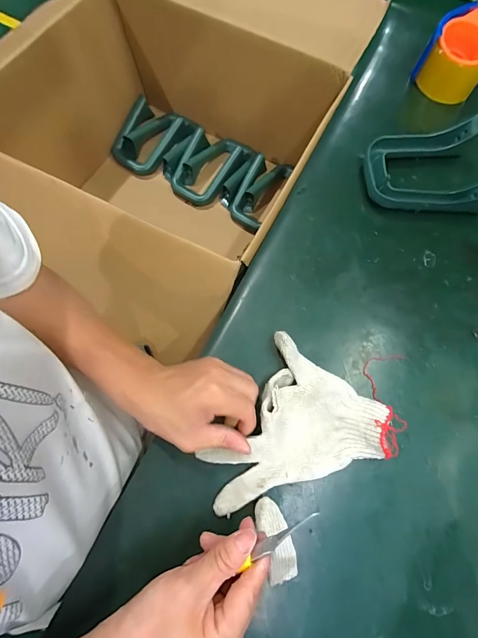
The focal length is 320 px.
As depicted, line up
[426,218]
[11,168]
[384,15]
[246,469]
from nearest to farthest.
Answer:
1. [246,469]
2. [426,218]
3. [11,168]
4. [384,15]

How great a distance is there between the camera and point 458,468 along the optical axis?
0.325 metres

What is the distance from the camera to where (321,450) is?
12.94 inches

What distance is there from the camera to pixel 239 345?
389 millimetres

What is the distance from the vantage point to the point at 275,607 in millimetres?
311

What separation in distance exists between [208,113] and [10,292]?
0.628m

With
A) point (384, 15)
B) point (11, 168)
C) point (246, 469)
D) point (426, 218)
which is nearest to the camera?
point (246, 469)

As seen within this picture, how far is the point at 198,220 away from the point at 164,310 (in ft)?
1.141

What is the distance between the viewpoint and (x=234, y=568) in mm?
248

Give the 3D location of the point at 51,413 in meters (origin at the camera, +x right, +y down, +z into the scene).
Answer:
(-0.141, 0.072, 0.264)

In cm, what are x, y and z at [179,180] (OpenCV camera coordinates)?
(-13.0, -31.5, 75.4)

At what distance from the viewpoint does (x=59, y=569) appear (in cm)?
29.7

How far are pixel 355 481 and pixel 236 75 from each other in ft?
2.181

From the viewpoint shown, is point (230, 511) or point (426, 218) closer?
point (230, 511)

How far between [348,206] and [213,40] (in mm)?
382

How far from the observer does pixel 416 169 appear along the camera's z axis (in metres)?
0.445

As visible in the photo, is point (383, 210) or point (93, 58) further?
point (93, 58)

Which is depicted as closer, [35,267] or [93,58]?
[35,267]

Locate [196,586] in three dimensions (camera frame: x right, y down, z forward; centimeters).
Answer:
(-2.8, 18.9, 23.3)

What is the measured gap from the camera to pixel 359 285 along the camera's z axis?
1.292 feet

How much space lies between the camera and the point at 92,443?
316mm

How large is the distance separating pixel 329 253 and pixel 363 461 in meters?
0.250

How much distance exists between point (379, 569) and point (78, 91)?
2.833ft
